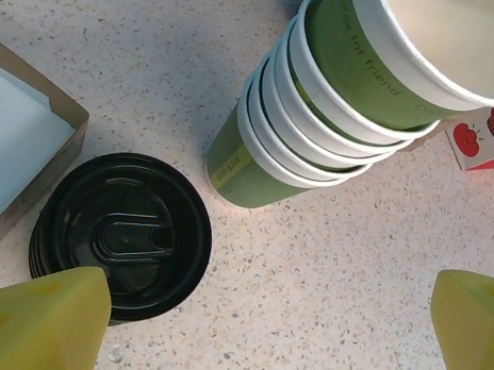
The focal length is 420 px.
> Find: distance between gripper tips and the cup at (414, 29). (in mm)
147
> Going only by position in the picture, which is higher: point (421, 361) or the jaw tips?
the jaw tips
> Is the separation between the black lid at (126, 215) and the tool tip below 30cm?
yes
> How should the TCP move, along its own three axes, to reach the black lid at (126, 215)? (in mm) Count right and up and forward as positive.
[-84, -77, 125]
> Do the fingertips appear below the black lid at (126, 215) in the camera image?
yes
